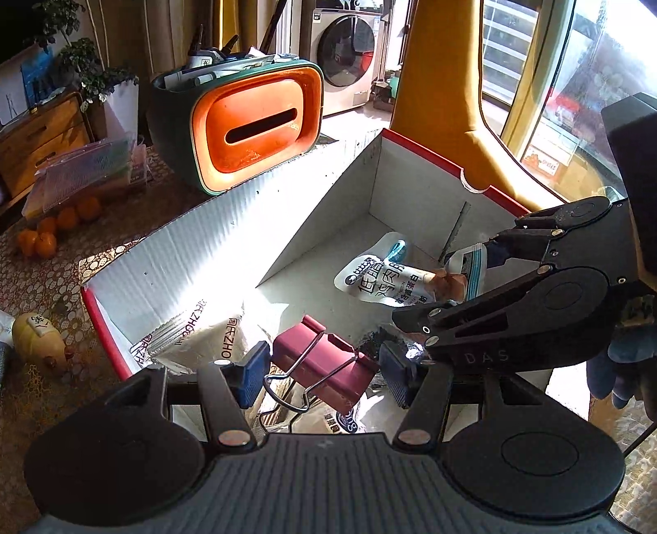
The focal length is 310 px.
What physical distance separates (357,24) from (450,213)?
5.912ft

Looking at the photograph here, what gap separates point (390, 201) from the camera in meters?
0.312

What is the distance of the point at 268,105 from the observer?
0.302 meters

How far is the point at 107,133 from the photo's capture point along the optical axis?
1.134 meters

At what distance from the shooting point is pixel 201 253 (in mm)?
198

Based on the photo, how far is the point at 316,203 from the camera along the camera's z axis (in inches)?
10.43

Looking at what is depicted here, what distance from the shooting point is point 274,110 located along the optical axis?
0.313 m

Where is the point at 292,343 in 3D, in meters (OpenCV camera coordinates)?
(-0.016, 0.034, 0.147)

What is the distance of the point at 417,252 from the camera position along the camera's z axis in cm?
31.2

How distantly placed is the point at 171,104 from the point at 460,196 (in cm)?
29.4

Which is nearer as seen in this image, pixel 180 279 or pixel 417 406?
pixel 417 406

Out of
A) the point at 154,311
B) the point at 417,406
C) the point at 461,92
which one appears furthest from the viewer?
the point at 461,92

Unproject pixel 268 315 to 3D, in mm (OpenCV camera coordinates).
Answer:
(-47, 35, 253)

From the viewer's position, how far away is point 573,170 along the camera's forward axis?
145.3 cm

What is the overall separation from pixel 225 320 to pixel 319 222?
0.132 metres

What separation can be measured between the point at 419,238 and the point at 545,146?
2015 mm

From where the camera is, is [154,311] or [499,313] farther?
[154,311]

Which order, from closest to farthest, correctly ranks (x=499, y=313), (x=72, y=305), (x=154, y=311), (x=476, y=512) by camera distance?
1. (x=476, y=512)
2. (x=499, y=313)
3. (x=154, y=311)
4. (x=72, y=305)

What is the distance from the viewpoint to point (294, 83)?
309 millimetres

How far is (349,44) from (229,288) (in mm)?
1852

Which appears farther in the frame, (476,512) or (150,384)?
(150,384)

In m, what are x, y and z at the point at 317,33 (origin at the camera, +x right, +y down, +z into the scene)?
(-0.037, -1.247, 1.239)

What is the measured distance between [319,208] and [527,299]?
200 millimetres
